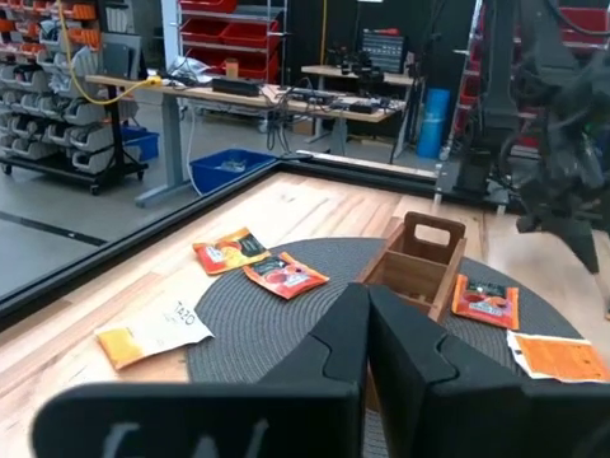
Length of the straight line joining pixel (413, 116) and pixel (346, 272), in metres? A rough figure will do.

4.1 m.

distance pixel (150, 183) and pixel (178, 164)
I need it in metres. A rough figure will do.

0.3 m.

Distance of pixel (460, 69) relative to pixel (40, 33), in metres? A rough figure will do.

3.5 m.

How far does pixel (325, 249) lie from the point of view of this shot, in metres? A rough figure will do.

0.5 m.

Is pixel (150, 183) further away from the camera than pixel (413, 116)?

No.

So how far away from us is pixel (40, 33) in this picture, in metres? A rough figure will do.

2.5 m.

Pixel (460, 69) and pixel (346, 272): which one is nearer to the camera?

Pixel (346, 272).

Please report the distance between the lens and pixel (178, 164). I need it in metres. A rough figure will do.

3.0 m.

